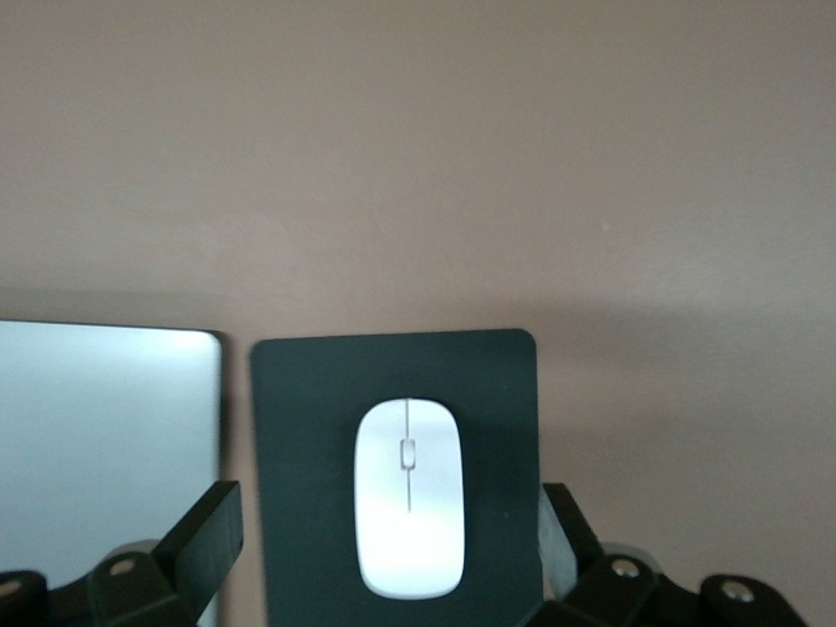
Operator: Left or right of the gripper: the silver closed laptop at column 106, row 446?
Robot: Left
Operator: does the white mouse at column 408, row 497 fall within 25 centimetres of gripper tips
Robot: Yes
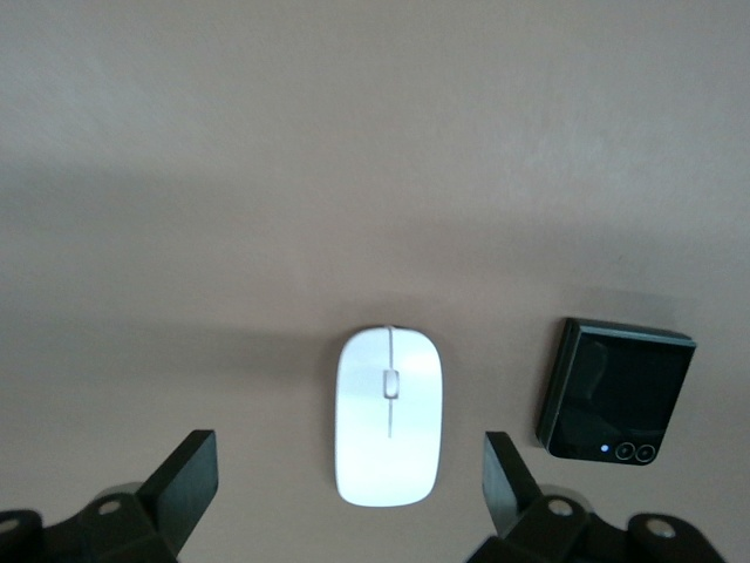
Operator: Left or right of the gripper: the mouse at column 389, row 415?
Robot: Right
